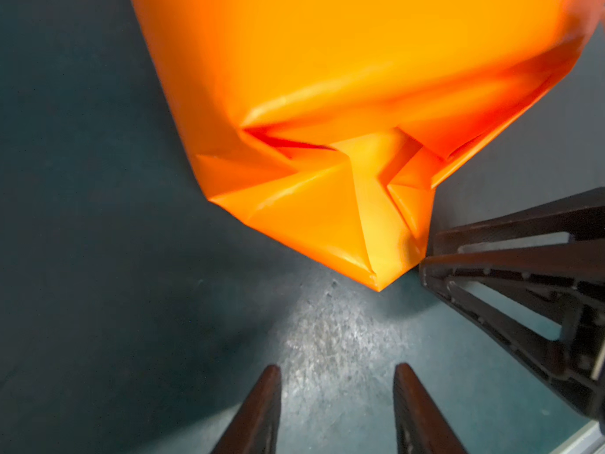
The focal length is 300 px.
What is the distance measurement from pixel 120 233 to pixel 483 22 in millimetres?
133

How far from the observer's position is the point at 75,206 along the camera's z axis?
11.4 centimetres

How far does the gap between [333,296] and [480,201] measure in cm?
10.8

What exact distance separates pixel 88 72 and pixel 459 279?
0.166 m

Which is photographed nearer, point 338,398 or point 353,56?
point 353,56

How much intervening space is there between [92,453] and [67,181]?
89 mm

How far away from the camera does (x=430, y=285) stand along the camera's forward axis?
139 millimetres

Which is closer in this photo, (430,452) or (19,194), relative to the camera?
(430,452)

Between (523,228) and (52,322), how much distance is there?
0.187 meters

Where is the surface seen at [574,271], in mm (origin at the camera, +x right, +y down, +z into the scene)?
(93, 14, 90)

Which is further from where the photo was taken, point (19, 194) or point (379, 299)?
point (379, 299)

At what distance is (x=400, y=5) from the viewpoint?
6.4 cm

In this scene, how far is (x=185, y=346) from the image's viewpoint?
12.3 centimetres

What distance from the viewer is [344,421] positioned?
0.464 ft

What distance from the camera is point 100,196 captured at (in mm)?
116

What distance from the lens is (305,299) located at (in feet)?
0.449

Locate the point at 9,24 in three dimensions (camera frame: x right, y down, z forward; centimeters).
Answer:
(-9.7, -6.4, 10.9)

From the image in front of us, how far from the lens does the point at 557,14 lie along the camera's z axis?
0.254 ft

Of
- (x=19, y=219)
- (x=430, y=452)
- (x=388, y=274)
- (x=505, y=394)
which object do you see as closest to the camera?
(x=430, y=452)

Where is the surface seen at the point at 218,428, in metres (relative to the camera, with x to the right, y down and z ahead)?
(-0.033, 0.076, 0.126)

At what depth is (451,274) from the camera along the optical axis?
130 millimetres

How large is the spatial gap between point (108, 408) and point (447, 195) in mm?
177

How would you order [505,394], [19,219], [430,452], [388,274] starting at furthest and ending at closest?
[505,394] → [388,274] → [19,219] → [430,452]
